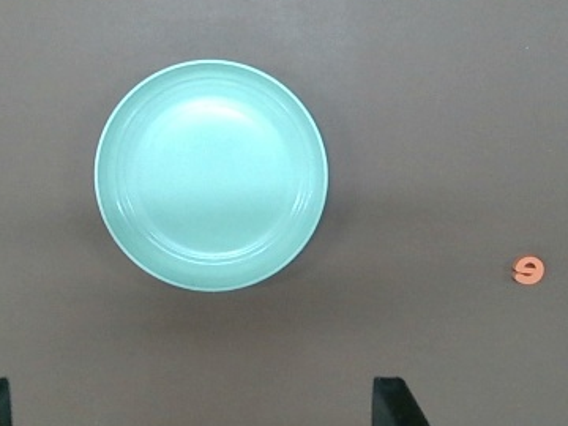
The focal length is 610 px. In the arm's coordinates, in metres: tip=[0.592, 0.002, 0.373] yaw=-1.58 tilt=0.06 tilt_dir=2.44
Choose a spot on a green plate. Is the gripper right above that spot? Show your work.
Green plate: at (212, 169)
Going straight down, the gripper lands at: (237, 173)
Error right in the picture ≈ -0.022 m
Error up in the picture ≈ 0.004 m
Picture right, in the arm's axes = (cos(yaw), sin(yaw)) = (cos(-1.58), sin(-1.58)) = (-0.009, -1.000)
Picture up, in the arm's axes = (-sin(yaw), cos(yaw)) = (1.000, -0.009)
Move = error right × picture right + error up × picture up = -0.022 × (-0.009, -1.000) + 0.004 × (1.000, -0.009) = (0.004, 0.022) m
Target = tip + move = (0.592, 0.002) + (0.004, 0.022) = (0.596, 0.024) m
Length of the move = √(0.004² + 0.022²) = 0.022 m
Lined up (within 0.02 m)? 0.022 ≥ 0.02, so no
